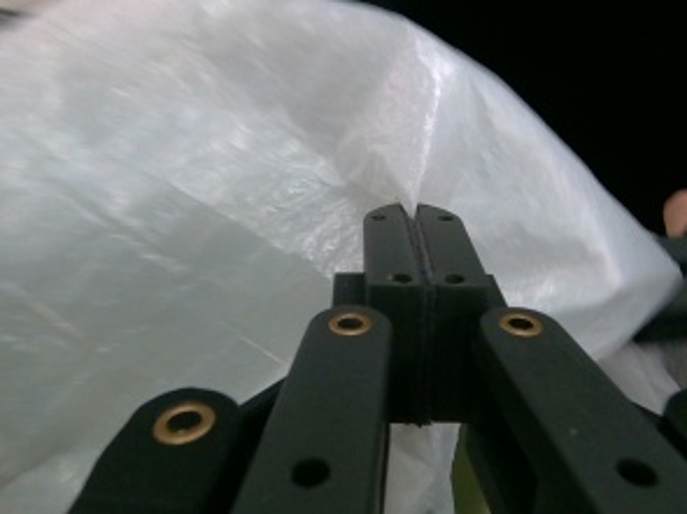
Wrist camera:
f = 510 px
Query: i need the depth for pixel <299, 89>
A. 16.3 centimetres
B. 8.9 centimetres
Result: A. 16.3 centimetres
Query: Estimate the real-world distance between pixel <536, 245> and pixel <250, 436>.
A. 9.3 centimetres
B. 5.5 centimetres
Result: A. 9.3 centimetres
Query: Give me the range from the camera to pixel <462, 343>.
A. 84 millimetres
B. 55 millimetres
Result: A. 84 millimetres
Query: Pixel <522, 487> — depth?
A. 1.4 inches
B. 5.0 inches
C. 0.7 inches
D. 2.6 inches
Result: D. 2.6 inches
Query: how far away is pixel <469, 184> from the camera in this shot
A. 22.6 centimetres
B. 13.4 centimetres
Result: B. 13.4 centimetres
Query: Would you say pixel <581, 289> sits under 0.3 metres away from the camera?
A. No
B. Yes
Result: B. Yes
